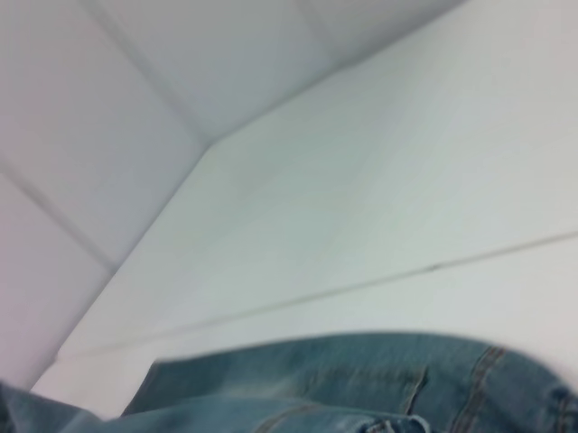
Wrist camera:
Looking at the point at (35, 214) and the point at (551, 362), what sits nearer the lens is the point at (551, 362).
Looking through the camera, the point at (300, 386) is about 434 millimeters away.
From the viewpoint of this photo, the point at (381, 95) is 804 millimeters away.
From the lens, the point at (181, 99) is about 1144 millimeters away.
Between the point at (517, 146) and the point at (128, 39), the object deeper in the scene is the point at (128, 39).
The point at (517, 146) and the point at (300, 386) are 281 millimeters apart.
